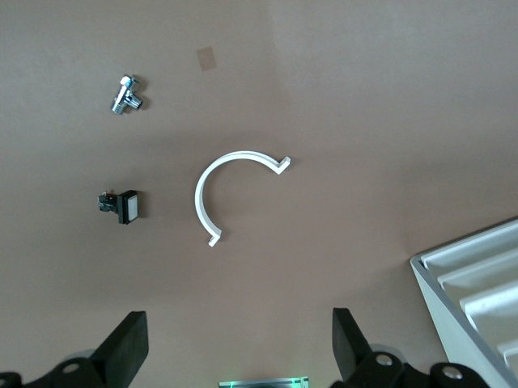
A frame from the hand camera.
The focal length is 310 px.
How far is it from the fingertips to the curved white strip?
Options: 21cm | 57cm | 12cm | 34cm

34cm

